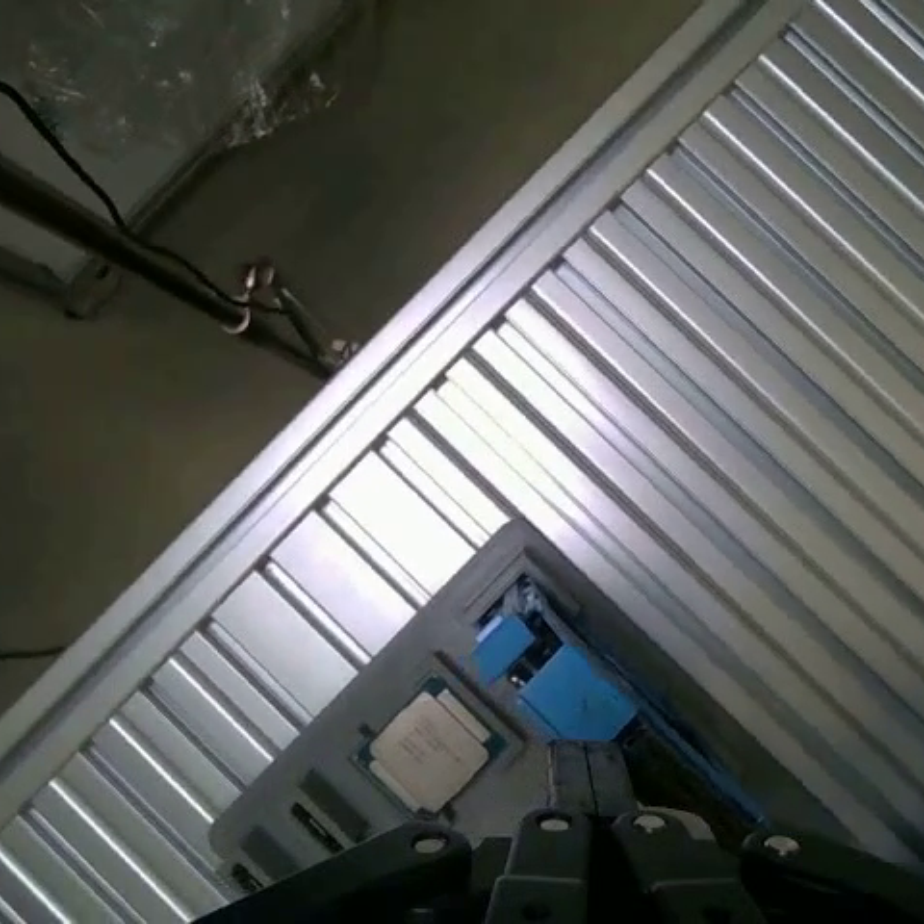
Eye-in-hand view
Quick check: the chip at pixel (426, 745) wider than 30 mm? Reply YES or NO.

YES.

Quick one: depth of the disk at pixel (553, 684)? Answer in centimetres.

Its depth is about 19.2 cm.

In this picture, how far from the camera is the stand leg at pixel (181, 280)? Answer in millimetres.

Maybe 426 mm.

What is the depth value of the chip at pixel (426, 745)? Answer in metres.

Roughly 0.327 m.

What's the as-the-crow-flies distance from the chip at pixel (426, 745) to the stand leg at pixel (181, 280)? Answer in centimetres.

My estimate is 29.0 cm.

